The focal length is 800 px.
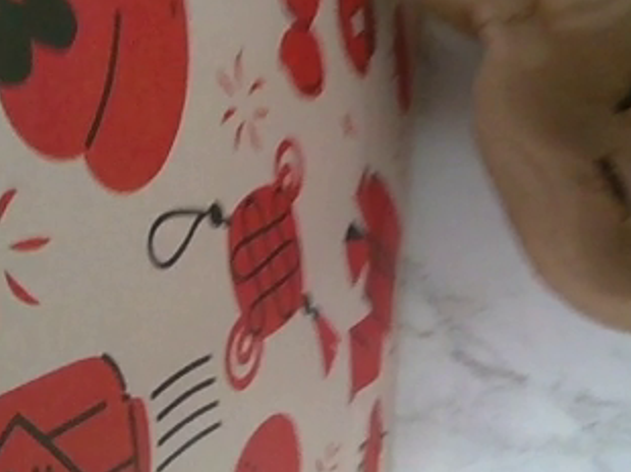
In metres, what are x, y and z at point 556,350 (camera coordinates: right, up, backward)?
(0.087, -0.042, -0.282)

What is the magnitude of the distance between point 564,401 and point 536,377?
1.3 cm

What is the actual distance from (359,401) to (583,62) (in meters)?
0.131

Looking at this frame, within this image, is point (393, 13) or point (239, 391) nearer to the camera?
point (239, 391)

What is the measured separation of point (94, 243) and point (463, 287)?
0.590 ft

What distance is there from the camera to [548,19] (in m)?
0.229

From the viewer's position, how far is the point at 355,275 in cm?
26.0

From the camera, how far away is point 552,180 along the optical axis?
22.1cm

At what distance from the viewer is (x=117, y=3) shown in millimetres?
151

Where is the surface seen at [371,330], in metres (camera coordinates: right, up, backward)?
(0.020, -0.033, -0.276)

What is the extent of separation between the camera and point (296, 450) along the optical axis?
227 mm

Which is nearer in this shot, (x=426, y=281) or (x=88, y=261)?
(x=88, y=261)

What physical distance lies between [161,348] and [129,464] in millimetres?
23

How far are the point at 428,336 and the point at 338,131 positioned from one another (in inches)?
3.88

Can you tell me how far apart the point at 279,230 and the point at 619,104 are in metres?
0.121

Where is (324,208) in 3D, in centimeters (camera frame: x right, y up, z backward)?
(0.3, 0.8, -23.7)

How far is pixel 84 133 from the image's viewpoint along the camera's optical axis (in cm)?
14.5

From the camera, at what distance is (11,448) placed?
0.441 ft

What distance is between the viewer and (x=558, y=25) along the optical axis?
0.745 ft

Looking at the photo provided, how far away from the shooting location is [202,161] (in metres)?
0.179

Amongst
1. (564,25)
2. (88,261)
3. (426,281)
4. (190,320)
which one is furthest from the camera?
(426,281)

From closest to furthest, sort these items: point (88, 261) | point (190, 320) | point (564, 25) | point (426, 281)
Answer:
point (88, 261) < point (190, 320) < point (564, 25) < point (426, 281)

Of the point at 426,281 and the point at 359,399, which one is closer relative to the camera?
the point at 359,399
